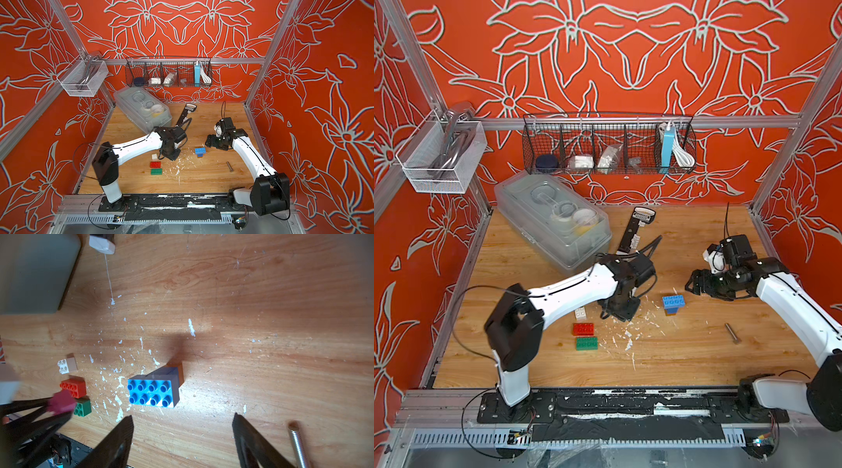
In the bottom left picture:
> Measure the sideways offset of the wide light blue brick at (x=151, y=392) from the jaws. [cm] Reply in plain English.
Relative to the jaws, the side-to-side position of the wide light blue brick at (x=151, y=392) is 3.9 cm to the left.
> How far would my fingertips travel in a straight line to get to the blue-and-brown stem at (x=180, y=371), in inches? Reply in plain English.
The straight-line distance between the gripper tips and the blue-and-brown stem at (x=180, y=371) is 4.8 in.
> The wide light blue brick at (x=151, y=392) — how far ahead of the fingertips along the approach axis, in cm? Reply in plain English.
In the gripper's forward direction, the gap from the tips to the wide light blue brick at (x=151, y=392) measures 5.8 cm.
